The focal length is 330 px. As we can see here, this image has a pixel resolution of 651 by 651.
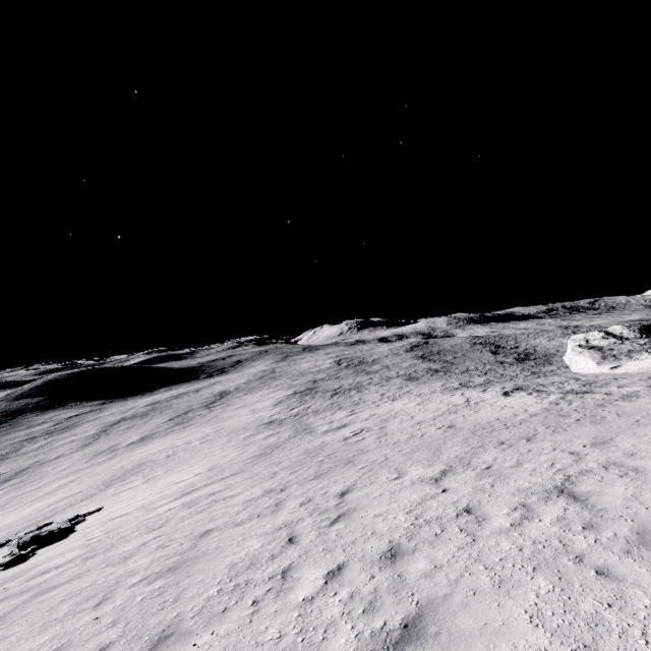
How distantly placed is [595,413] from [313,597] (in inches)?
553

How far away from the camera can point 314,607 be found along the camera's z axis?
521cm

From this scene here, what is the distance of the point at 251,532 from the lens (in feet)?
28.4

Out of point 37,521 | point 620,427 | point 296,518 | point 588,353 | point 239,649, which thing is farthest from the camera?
point 588,353

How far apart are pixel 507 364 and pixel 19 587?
193ft

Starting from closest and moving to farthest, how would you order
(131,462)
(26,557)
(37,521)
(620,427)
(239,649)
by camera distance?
(239,649), (620,427), (26,557), (37,521), (131,462)

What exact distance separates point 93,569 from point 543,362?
5998 centimetres

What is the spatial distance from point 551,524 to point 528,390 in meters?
22.8

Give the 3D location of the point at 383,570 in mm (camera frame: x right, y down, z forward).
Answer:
(1037, 4336, 5770)

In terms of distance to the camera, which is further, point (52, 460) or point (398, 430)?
point (52, 460)

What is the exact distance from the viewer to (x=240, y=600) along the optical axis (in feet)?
19.1

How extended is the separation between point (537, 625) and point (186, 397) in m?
76.1

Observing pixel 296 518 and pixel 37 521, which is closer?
pixel 296 518

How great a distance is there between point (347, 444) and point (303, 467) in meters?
3.66

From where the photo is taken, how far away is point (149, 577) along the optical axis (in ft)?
24.5

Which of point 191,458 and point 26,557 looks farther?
point 191,458

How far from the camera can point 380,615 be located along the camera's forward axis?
186 inches

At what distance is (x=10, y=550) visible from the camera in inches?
552

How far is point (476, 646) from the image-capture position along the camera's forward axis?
3887 mm

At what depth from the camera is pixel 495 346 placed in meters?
74.0

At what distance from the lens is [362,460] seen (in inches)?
528

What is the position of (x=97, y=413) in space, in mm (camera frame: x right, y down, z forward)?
(-50600, 19496, 72125)

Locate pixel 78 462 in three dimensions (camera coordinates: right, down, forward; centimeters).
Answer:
(-3093, 1715, 4081)
